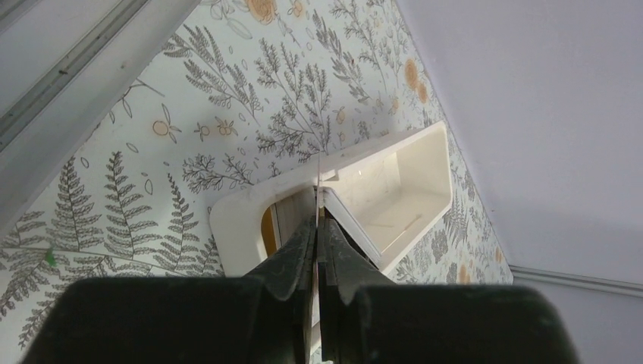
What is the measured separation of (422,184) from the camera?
1.242 feet

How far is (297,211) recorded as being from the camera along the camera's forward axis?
0.18 meters

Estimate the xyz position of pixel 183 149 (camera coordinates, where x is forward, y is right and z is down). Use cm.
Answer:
(19.3, -8.3, -2.2)

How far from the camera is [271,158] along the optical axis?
0.803 ft

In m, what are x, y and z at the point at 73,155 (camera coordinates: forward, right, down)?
(0.152, -0.117, -0.014)

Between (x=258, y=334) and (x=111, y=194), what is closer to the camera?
(x=258, y=334)

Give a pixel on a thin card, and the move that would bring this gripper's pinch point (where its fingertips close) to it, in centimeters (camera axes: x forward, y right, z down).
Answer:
(318, 178), offset (4.5, 0.0, -2.3)

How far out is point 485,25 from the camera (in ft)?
1.36

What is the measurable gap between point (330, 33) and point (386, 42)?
0.11 m

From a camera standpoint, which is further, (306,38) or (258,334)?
(306,38)

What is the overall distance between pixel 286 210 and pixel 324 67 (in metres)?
0.17

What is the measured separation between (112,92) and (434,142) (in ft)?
0.98

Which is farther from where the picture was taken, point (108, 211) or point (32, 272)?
point (108, 211)

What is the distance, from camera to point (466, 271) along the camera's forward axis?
0.62m

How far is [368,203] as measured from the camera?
339 mm

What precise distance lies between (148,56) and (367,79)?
8.95 inches

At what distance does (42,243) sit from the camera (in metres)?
0.14

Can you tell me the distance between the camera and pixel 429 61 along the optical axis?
49.3cm
